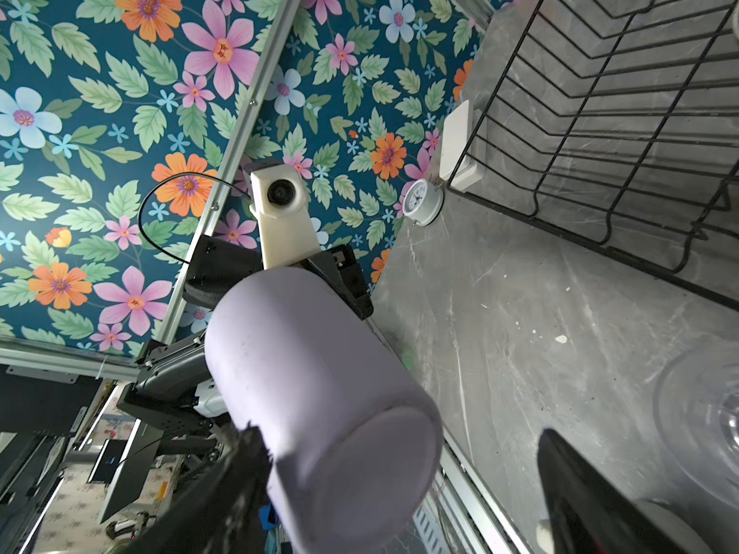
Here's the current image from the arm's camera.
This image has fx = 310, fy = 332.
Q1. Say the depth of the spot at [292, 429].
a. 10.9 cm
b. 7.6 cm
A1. a

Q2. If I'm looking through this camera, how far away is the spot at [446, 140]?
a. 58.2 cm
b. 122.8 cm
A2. a

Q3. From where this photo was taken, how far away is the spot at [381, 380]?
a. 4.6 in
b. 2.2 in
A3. a

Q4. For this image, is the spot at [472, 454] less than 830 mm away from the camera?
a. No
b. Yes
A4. b

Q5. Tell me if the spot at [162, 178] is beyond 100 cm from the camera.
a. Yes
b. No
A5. b

